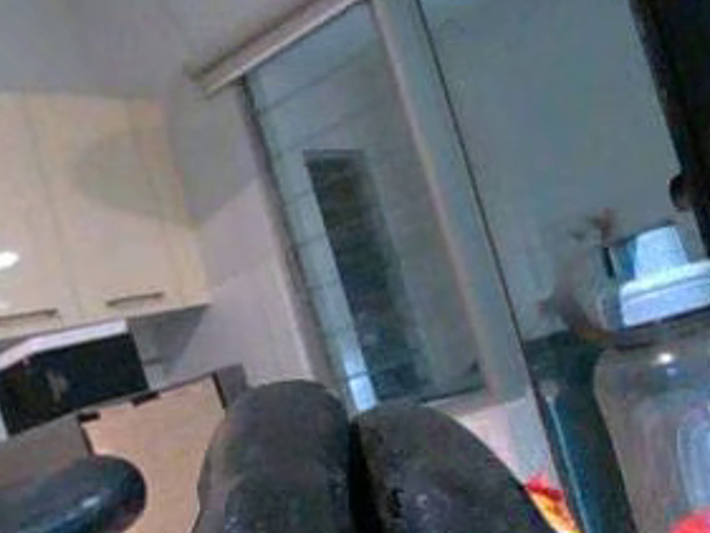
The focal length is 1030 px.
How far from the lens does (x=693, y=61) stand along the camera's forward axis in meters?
0.622

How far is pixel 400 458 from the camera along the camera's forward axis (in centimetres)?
8.0

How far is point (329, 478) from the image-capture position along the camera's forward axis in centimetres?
7.4

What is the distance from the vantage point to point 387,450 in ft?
0.271

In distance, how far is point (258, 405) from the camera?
8.9 cm

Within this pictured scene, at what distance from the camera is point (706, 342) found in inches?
21.34

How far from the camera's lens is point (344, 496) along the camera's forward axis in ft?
0.245

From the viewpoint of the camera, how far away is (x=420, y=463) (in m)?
0.079
